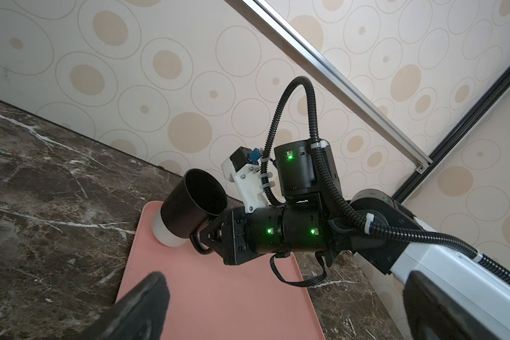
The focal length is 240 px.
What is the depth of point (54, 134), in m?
0.449
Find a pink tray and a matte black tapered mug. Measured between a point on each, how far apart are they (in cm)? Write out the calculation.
Pink tray: at (238, 316), depth ≈ 39.8 cm
Matte black tapered mug: at (184, 210), depth ≈ 36.4 cm
Difference in the image plane ≈ 19.1 cm
Depth difference = 39.8 - 36.4 = 3.4 cm
Total distance = √(difference in the image plane² + depth difference²) = √(19.1² + 3.4²) = 19.4 cm
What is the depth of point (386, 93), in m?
0.707
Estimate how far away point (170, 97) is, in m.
0.550
